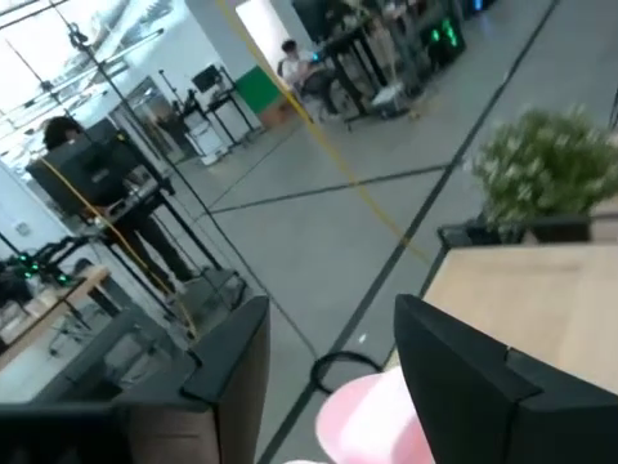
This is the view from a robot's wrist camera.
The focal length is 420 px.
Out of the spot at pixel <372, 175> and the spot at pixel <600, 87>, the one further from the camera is the spot at pixel <372, 175>.
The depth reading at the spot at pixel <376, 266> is 2.35 m.
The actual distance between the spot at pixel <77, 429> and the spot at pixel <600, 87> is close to 3.28 m.
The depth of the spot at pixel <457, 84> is 4.05 m.
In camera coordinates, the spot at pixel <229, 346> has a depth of 0.07 m.
